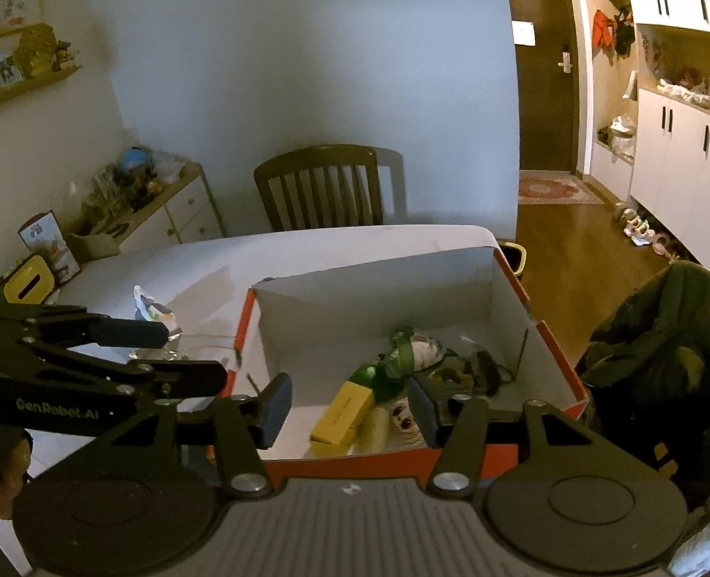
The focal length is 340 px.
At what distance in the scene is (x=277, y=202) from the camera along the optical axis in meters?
1.279

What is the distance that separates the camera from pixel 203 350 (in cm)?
46.6

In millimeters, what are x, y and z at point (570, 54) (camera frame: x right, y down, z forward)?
(1763, -1928, 1910)

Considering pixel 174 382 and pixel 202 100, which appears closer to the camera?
pixel 174 382

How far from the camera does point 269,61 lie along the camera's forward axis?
1.034 meters

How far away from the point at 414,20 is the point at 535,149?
6.919ft

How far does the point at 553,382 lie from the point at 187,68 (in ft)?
4.914

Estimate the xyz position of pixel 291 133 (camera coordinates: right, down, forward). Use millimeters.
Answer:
(-243, -595, 1213)

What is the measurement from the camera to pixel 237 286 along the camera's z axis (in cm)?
58.2

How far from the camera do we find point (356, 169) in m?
1.185

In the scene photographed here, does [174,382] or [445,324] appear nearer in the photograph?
[174,382]

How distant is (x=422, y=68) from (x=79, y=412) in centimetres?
127.4

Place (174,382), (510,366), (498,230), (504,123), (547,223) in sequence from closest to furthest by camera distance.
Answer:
1. (174,382)
2. (510,366)
3. (504,123)
4. (498,230)
5. (547,223)

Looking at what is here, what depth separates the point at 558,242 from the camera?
182.8 centimetres

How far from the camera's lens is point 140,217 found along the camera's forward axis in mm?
1003

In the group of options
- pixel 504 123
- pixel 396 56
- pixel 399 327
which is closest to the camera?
pixel 399 327

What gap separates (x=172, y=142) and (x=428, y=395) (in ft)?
5.113

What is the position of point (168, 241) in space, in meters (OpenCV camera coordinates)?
(-0.670, -0.172, 1.110)

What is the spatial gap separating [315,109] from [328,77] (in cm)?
13.5

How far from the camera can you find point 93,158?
102.9cm

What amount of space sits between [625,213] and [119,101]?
2984 mm

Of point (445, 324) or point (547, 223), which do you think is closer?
point (445, 324)

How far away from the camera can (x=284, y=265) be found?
606mm
